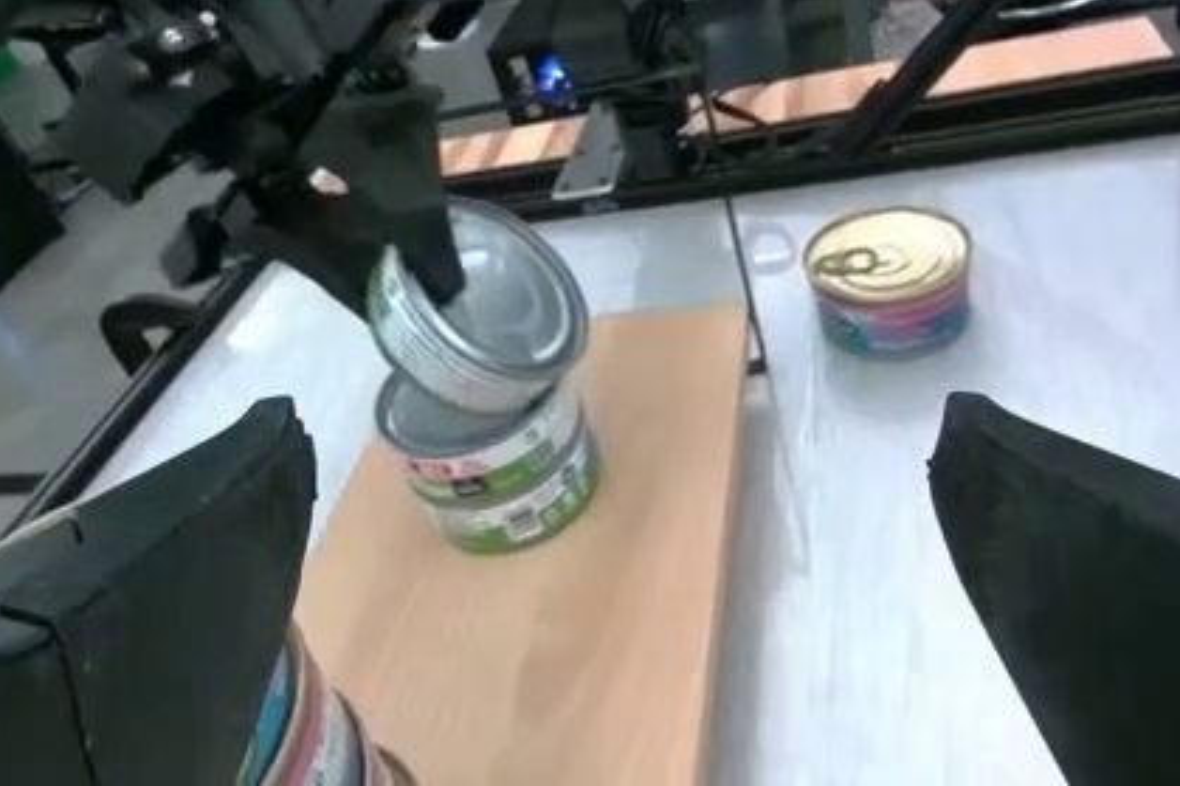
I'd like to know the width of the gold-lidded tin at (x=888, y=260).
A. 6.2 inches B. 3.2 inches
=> B
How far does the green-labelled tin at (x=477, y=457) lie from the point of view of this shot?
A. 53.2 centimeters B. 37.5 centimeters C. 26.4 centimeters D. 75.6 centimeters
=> B
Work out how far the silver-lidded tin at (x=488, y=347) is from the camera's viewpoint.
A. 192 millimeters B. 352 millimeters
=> B
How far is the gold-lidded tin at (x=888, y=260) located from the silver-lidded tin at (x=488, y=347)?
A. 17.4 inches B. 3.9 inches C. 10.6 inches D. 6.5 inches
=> C
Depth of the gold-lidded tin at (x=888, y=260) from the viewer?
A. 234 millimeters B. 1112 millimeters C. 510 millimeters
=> C
